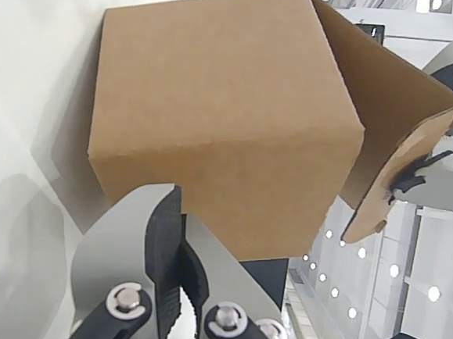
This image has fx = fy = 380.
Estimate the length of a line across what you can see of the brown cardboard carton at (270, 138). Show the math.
Physical size ≈ 13.8 cm
Endpoints: (104, 23), (383, 217)
Size in the image = sqrt((383 - 104)^2 + (217 - 23)^2) = 340 px
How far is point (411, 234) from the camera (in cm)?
470.2
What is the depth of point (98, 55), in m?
0.150
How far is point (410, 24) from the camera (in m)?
5.785
